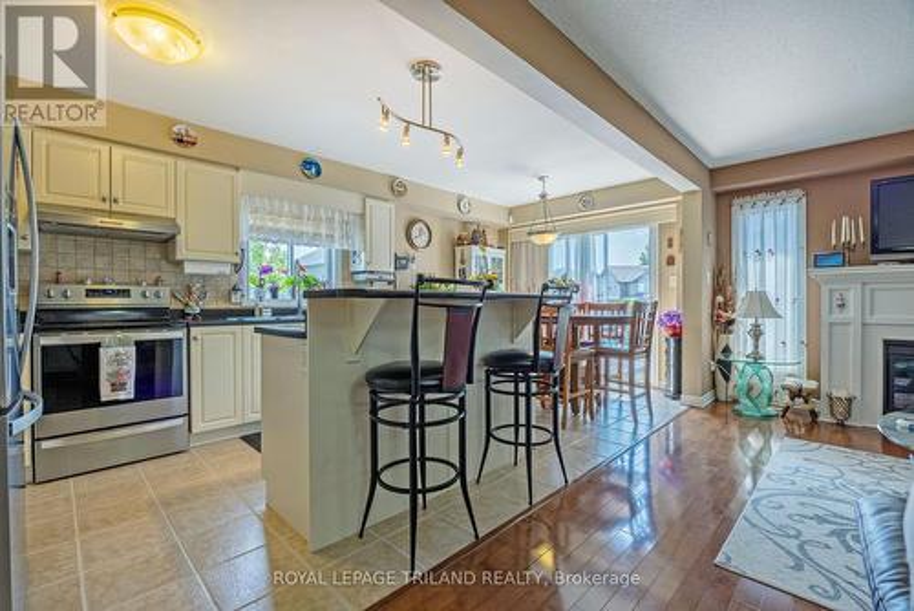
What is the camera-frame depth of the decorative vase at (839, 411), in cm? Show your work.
Opposite edges: (841, 393), (841, 425)
Actual size across the view: about 28.2 cm
Size in the image = 425 - 393 = 32 px
Focal length: about 400 px
Distance = focal length * actual size / size in the image = 400 * 28.2 / 32 = 352.5 cm
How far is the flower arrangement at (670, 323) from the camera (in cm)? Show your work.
Opposite edges: (670, 309), (670, 337)
Actual size across the view: about 31.6 cm
Size in the image = 337 - 309 = 28 px
Distance = focal length * actual size / size in the image = 400 * 31.6 / 28 = 451.4 cm
